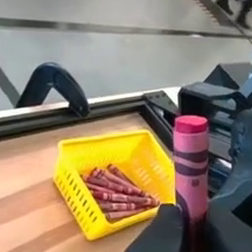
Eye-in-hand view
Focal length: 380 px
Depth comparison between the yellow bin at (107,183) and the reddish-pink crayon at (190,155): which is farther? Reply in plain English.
Of the yellow bin at (107,183) and the reddish-pink crayon at (190,155), the one with the larger depth is the yellow bin.
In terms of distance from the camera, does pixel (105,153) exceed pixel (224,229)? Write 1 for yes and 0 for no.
1
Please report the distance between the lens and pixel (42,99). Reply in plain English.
Pixel (42,99) lies at roughly 568 mm from the camera.
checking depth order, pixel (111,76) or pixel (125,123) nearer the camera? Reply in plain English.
Between pixel (111,76) and pixel (125,123), the one closer to the camera is pixel (125,123).
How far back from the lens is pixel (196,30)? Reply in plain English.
In this image, the depth of pixel (196,30) is roughly 3892 mm.
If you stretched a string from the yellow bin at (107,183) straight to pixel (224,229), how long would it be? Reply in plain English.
Measured point to point, the yellow bin at (107,183) and pixel (224,229) are 402 mm apart.
